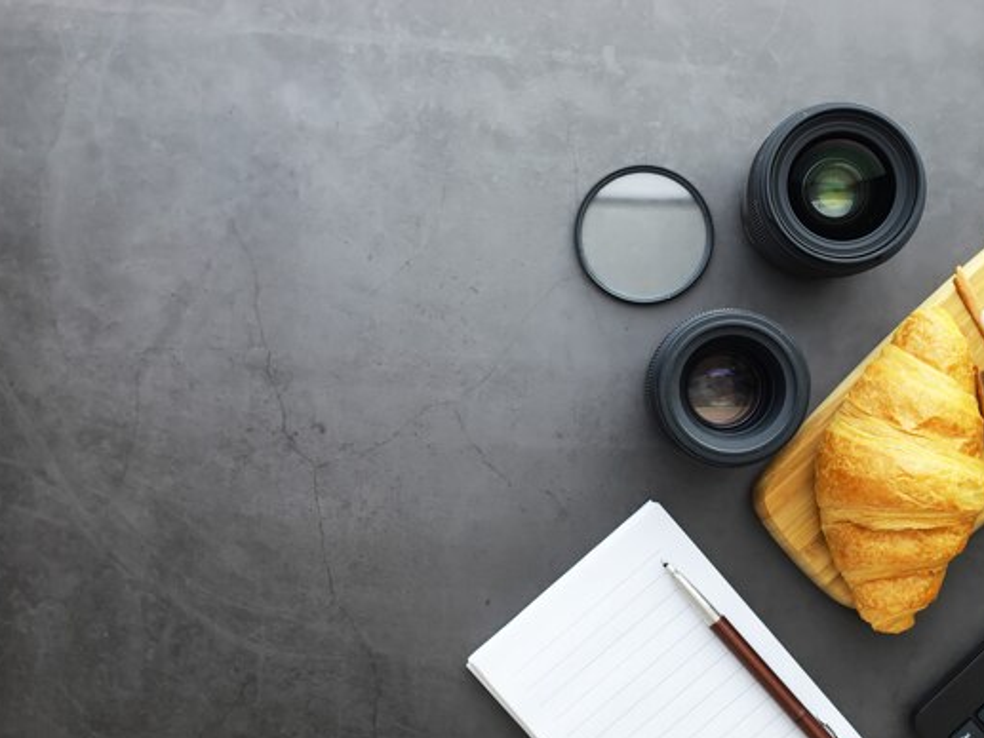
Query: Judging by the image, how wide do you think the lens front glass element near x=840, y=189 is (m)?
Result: 0.049 metres
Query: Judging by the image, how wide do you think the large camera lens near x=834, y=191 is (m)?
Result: 0.078 metres
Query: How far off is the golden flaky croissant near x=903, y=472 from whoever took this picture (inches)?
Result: 27.5 inches
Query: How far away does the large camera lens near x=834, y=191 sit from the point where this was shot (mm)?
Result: 733 millimetres
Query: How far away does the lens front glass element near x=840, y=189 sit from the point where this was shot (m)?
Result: 0.732 metres
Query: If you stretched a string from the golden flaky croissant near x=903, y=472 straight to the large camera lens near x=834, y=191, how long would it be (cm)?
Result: 13.5 centimetres
